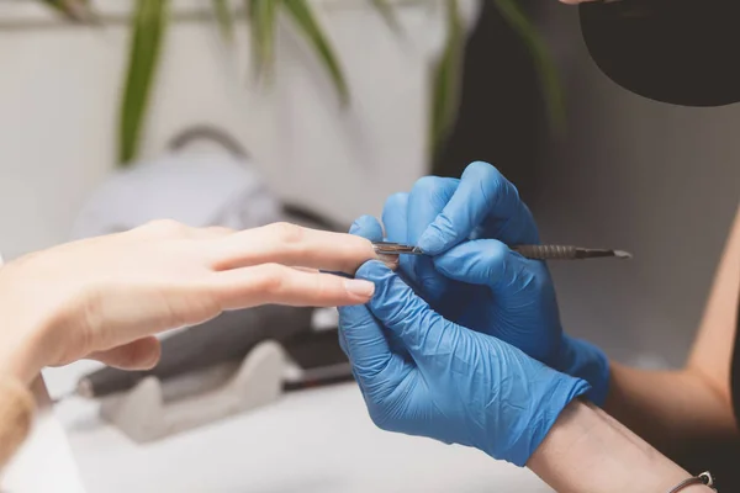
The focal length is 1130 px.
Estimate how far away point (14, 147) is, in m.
0.790
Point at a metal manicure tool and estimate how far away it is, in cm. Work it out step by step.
Pixel: (521, 249)
Opposite edges: (375, 249), (632, 256)
Size in the image = sqrt((632 - 375)**2 + (256 - 249)**2) = 257 px
Actual size ~ 12.4 cm
Distance from the camera = focal length * actual size / size in the image = 1130 * 12.4 / 257 = 54.5 cm
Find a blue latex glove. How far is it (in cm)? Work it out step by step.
Pixel: (448, 375)
Opposite edges: (339, 316), (549, 429)
Size in the image = sqrt((549 - 339)**2 + (429 - 316)**2) = 238 px
Actual size ~ 10.7 cm
Distance from the camera = focal length * actual size / size in the image = 1130 * 10.7 / 238 = 50.8 cm
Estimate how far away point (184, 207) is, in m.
0.775
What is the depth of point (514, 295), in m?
0.537
